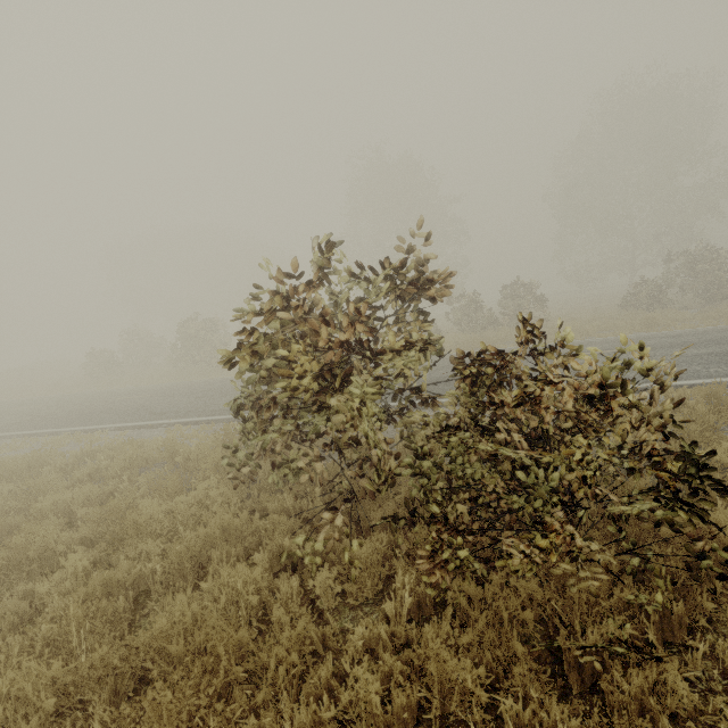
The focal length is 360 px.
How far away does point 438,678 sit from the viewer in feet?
8.50

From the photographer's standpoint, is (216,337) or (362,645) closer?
(362,645)

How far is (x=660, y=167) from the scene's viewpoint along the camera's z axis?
94.2 ft

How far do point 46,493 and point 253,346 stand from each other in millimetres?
6245

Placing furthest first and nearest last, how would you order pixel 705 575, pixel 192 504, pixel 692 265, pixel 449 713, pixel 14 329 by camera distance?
pixel 14 329 > pixel 692 265 > pixel 192 504 > pixel 705 575 > pixel 449 713

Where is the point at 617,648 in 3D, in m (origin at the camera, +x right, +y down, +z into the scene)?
(1.73, 1.95, 2.49)

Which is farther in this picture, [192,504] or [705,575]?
[192,504]

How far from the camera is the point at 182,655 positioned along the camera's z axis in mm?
2811

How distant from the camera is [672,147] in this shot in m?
27.5

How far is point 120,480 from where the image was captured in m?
7.15

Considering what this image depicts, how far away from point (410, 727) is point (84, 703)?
2626 mm

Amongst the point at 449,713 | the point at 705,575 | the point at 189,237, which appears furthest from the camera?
the point at 189,237

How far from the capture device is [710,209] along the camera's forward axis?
30328 mm

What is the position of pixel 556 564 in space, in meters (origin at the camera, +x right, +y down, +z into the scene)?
(1.41, 1.47, 2.66)

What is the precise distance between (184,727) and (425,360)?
380 cm

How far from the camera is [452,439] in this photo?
9.95 ft
